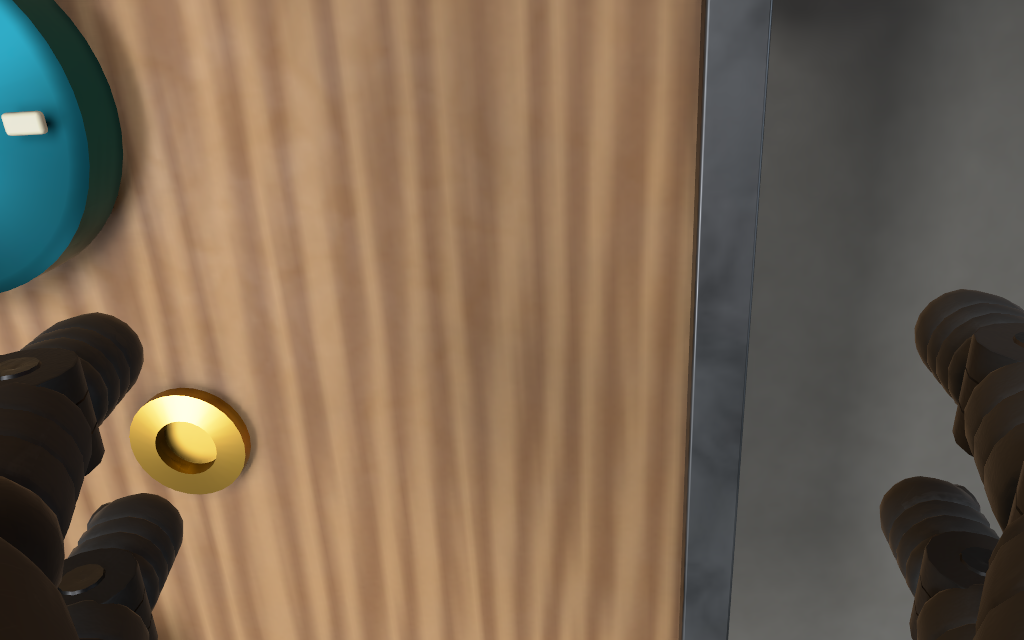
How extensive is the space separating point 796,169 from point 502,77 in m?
0.978

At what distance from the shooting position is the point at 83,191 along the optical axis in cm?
35.0

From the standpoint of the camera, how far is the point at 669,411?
41.9 centimetres

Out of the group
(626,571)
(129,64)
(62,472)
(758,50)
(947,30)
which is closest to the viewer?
(62,472)

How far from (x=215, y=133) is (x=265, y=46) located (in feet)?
0.168

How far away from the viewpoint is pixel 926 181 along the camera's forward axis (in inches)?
47.24

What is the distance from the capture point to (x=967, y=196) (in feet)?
3.959

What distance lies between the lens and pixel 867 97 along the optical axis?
1153mm

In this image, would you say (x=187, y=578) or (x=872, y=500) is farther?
(x=872, y=500)

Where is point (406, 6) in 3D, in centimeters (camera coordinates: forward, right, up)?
(34.2, -4.9, 14.5)

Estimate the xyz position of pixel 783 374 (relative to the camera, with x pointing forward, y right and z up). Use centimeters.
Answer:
(134.5, 49.6, -10.0)

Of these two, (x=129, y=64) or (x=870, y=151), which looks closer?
(x=129, y=64)

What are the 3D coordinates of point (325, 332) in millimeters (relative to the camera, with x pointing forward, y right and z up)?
(408, -103, -7)

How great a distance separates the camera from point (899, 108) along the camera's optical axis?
3.798ft

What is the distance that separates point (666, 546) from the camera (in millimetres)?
456

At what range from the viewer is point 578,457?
1.422 ft

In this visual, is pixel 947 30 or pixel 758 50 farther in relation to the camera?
pixel 947 30

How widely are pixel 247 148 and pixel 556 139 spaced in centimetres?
15.5

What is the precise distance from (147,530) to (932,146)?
1.319 metres

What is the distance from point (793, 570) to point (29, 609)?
1.658m

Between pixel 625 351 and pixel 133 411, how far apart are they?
0.289 m

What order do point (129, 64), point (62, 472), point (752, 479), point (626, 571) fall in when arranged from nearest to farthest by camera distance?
point (62, 472), point (129, 64), point (626, 571), point (752, 479)

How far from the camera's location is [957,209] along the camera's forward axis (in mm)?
1216
